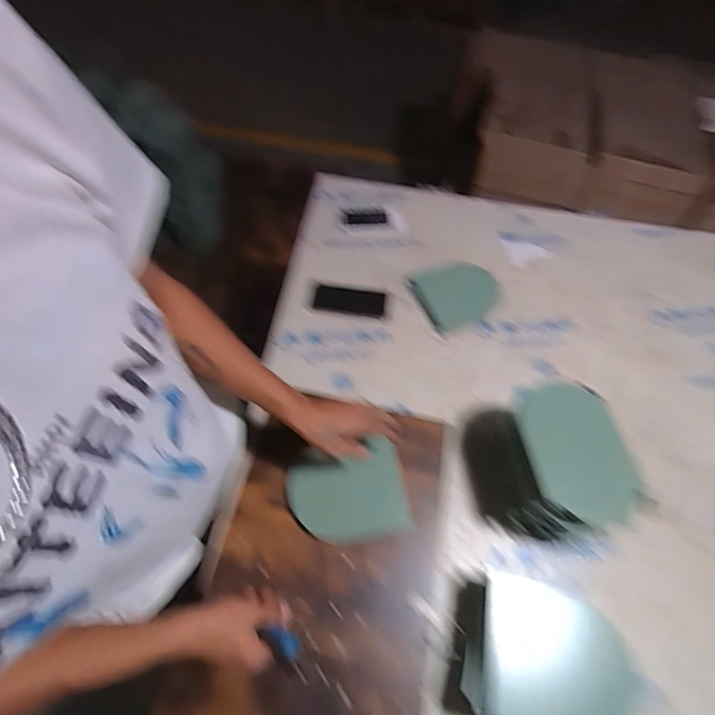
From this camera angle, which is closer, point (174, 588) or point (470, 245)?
point (174, 588)

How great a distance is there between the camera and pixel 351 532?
0.609m

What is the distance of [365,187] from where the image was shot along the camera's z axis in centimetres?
103.8

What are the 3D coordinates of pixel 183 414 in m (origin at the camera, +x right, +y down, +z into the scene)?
(-0.142, 0.046, 0.334)

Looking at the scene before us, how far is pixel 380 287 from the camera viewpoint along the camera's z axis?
869 mm

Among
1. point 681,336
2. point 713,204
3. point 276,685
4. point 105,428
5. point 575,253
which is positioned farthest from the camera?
point 713,204

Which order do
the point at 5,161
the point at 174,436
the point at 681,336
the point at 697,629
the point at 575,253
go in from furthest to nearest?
the point at 575,253, the point at 681,336, the point at 697,629, the point at 174,436, the point at 5,161

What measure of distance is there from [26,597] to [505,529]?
0.604 meters

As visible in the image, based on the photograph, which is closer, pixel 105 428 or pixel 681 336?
pixel 105 428

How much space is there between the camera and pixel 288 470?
2.126 feet

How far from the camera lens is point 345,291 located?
0.855 meters

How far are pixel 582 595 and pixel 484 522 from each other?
0.161m

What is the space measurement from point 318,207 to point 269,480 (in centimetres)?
63.4

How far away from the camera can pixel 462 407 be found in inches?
29.19

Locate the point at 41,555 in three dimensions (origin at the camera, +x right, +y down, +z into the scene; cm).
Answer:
(-17.7, 11.1, 22.8)

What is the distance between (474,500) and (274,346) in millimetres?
445

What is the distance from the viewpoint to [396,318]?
0.838 meters

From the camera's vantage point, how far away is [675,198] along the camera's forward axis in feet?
4.112

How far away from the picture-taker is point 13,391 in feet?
0.650

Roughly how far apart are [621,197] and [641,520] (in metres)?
1.166

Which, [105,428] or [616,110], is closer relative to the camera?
[105,428]

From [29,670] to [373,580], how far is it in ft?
1.269

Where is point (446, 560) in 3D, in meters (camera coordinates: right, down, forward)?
(0.132, 0.302, 0.607)
